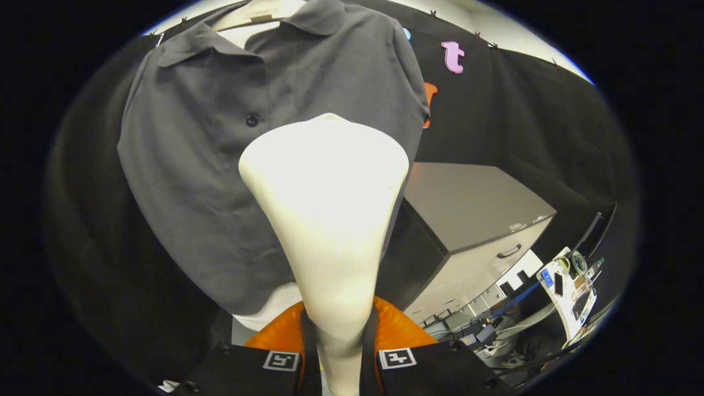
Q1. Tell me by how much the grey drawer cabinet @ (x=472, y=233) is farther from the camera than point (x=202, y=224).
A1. ~8.7cm

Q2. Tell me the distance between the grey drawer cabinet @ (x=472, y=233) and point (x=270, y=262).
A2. ~38.0cm

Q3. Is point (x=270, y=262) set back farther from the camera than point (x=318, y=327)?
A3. Yes

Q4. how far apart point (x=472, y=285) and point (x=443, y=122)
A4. ~101.3cm

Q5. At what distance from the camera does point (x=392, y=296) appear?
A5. ~51.0cm

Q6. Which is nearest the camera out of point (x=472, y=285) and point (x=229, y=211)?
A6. Point (x=229, y=211)

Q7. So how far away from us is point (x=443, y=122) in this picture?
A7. ~107.5cm

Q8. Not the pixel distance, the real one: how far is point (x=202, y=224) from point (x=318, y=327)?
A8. ~26.8cm

